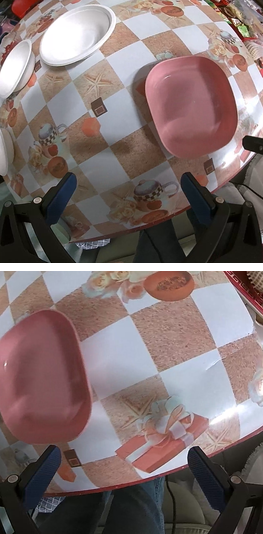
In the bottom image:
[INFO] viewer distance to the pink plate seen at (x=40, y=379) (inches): 6
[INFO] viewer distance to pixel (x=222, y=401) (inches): 5
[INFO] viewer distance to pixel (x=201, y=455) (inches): 4
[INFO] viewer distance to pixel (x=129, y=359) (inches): 6
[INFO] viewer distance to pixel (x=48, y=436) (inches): 6
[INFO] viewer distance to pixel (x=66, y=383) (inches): 6
